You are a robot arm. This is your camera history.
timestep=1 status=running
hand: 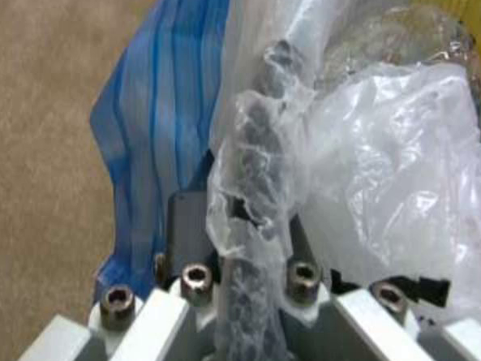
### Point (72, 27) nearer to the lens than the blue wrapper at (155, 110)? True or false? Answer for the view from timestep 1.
False.

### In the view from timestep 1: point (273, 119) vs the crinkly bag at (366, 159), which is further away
The crinkly bag at (366, 159) sits farther back.

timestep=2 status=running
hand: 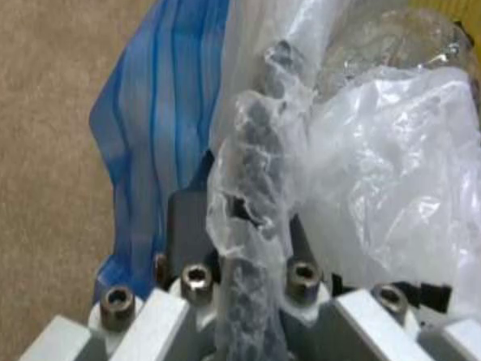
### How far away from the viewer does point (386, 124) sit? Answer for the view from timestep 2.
Its depth is about 4.9 inches.

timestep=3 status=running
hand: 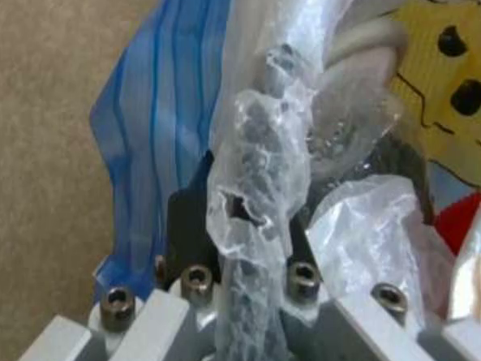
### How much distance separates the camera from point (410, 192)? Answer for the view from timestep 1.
I'd estimate 4.7 inches.

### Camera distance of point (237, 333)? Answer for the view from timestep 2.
3.6 inches or so.

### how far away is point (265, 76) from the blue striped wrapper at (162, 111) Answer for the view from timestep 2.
They're about 2.6 inches apart.

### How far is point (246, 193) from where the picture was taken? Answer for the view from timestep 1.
3.6 inches, roughly.

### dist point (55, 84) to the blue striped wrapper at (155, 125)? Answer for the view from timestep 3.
That's roughly 10.8 inches.

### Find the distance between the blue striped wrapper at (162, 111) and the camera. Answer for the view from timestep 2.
Around 5.9 inches.

